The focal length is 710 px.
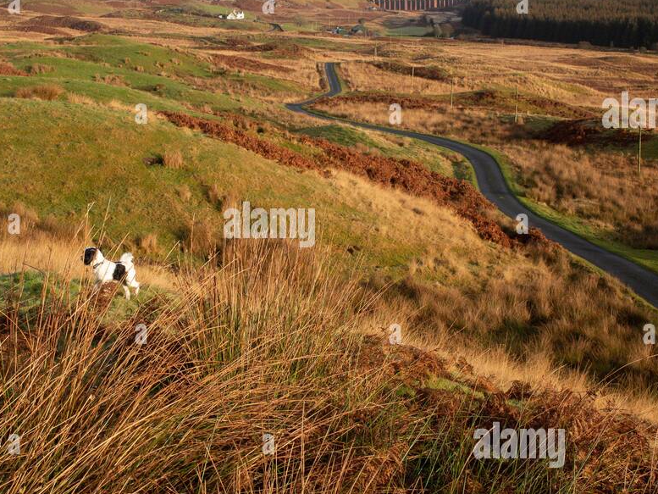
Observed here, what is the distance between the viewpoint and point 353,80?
239 feet

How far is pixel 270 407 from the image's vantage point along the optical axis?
14.1 feet

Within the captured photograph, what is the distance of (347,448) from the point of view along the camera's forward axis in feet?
14.6

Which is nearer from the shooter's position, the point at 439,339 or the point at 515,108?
the point at 439,339

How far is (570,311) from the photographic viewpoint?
16.8 m

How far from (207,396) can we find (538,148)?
44.0 m

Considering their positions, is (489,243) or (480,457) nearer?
(480,457)

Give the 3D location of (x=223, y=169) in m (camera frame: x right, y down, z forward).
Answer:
(-2.88, -2.11, 18.97)

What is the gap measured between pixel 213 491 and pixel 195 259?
11112 millimetres

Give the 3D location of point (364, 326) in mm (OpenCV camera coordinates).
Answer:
(306, 702, 6241)

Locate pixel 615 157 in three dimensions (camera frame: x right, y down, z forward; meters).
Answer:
(15.97, -5.02, 41.25)

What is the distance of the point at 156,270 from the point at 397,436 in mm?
6673

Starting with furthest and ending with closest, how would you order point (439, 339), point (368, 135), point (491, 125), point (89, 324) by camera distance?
point (491, 125), point (368, 135), point (439, 339), point (89, 324)

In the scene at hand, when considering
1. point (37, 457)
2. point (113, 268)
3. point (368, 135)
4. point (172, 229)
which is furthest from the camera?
point (368, 135)

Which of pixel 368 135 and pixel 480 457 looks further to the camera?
pixel 368 135

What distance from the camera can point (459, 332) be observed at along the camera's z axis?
42.9 feet

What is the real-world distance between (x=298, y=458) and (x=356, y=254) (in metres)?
13.6

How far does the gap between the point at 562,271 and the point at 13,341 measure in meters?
18.6

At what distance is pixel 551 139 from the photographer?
47885mm

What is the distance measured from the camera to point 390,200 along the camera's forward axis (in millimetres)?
22650

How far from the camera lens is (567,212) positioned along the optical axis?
1184 inches

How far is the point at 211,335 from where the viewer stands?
16.5 feet

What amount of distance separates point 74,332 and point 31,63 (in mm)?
34633
